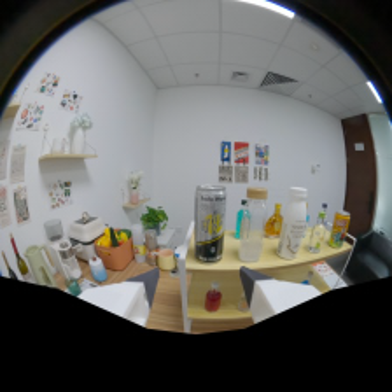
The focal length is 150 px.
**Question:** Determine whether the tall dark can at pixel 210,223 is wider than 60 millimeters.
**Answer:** No.

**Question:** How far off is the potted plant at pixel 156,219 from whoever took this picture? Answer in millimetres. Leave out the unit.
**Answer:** 1432

